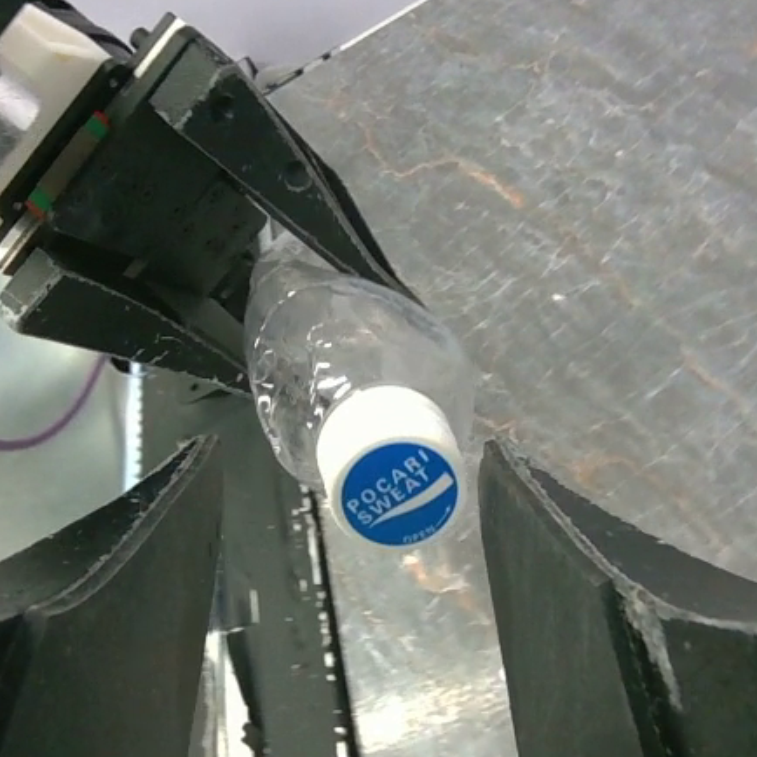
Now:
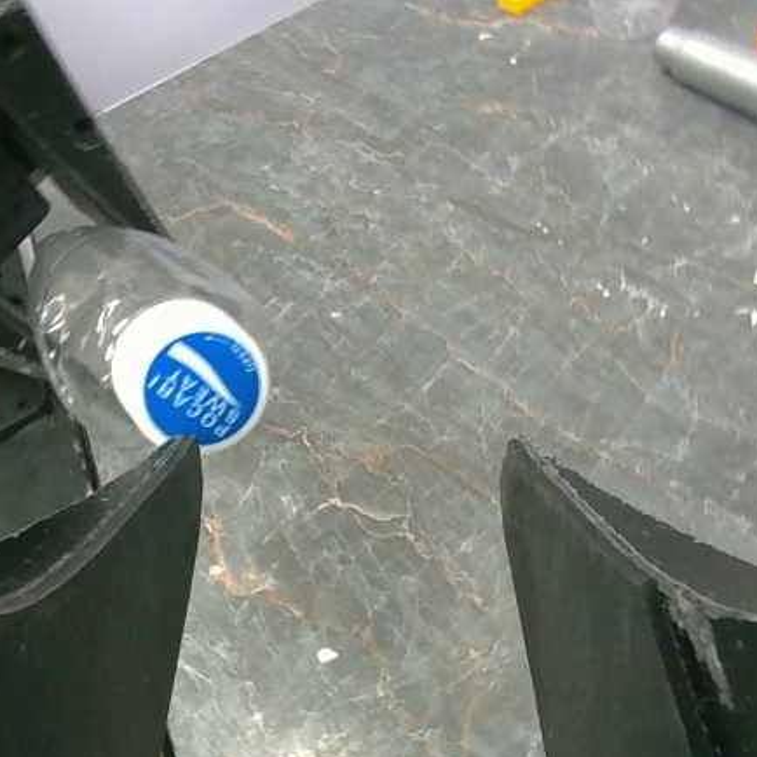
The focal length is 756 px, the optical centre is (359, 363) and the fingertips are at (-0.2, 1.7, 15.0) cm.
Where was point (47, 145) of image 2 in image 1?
[260, 193]
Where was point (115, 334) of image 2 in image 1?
[319, 415]
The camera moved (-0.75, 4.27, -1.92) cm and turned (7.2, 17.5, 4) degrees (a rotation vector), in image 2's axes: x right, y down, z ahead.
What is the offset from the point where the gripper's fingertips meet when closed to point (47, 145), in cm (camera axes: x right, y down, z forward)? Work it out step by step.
Match in image 1: (260, 193)
Lens distortion: small
Corrected for the turn = (260, 193) rotated by (-7.2, -17.5, -4) degrees = (2, 296)
Disparity in y = 296 - 145 = 151 px
Pixels from centre = 296 - 363 = -67 px
Depth = (focal length × move down - pixels from centre × move ahead) / disparity = (756 × 4.27 - (-67) × (-1.92)) / 151 = (3228.12 - 128.64) / 151 = 3099.48 / 151 = 20.5 cm
Right of the camera = (x - centre x) × depth / focal length = (47 - 359) × 20.5 / 756 = -8.5 cm
Down from the camera = (y - centre y) × depth / focal length = (145 - 363) × 20.5 / 756 = -5.9 cm
Offset = (right, down, depth) - fingertips = (-8.5, -5.9, 20.5) - (-0.2, 1.7, 15.0) = (-8.3, -7.6, 5.5) cm
Between the fingers? no
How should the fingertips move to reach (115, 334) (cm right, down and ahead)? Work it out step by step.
Match in image 1: (319, 415)
Lens distortion: small
Corrected for the turn = (319, 415) rotated by (-7.2, -17.5, -4) degrees = (81, 531)
Disparity in y = 531 - 334 = 197 px
Pixels from centre = 531 - 363 = 168 px
Depth = (focal length × move down - pixels from centre × move ahead) / disparity = (756 × 4.27 - 168 × (-1.92)) / 197 = (3228.12 - (-322.56)) / 197 = 3550.68 / 197 = 18.0 cm
Right of the camera = (x - centre x) × depth / focal length = (115 - 359) × 18.0 / 756 = -5.8 cm
Down from the camera = (y - centre y) × depth / focal length = (334 - 363) × 18.0 / 756 = -0.7 cm
Offset = (right, down, depth) - fingertips = (-5.8, -0.7, 18.0) - (-0.2, 1.7, 15.0) = (-5.6, -2.4, 3.0) cm
Between the fingers? no
